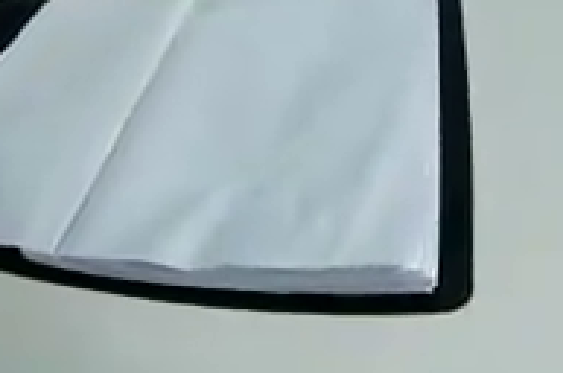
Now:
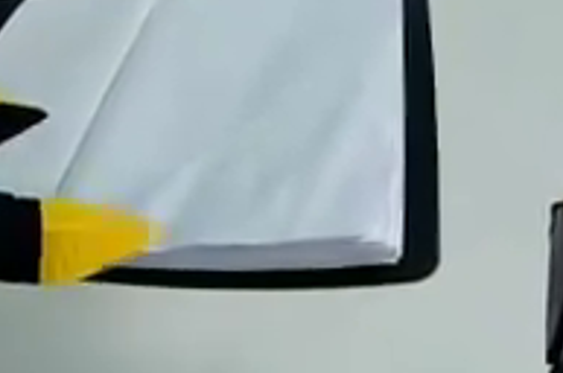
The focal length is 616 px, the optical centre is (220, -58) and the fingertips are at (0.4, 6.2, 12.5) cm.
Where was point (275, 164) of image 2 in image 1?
[315, 189]
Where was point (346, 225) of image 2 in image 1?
[385, 253]
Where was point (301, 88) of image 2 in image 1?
[339, 114]
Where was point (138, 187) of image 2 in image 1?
[171, 205]
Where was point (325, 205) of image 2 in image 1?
[365, 233]
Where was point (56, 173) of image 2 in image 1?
[83, 184]
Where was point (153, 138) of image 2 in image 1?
[185, 155]
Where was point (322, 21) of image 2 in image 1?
[358, 46]
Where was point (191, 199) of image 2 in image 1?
[227, 220]
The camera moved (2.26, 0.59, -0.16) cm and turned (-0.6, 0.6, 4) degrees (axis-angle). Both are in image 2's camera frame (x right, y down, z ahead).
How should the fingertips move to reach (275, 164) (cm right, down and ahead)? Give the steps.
Same point in image 1: (315, 189)
Lens distortion: too large to triangulate
Depth by eye: about 27.8 cm
Right of the camera: about 2.6 cm
Down from the camera: about 10.5 cm
From the fingertips = (right, down, depth) - fingertips = (2.6, 10.5, 27.8) - (0.4, 6.2, 12.5) = (2.2, 4.3, 15.3) cm
Between the fingers? no
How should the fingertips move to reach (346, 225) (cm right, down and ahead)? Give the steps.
Same point in image 1: (385, 253)
Lens distortion: too large to triangulate
Depth by eye: about 22.9 cm
Right of the camera: about 5.1 cm
Down from the camera: about 11.5 cm
From the fingertips = (right, down, depth) - fingertips = (5.1, 11.5, 22.9) - (0.4, 6.2, 12.5) = (4.7, 5.3, 10.4) cm
Between the fingers? no
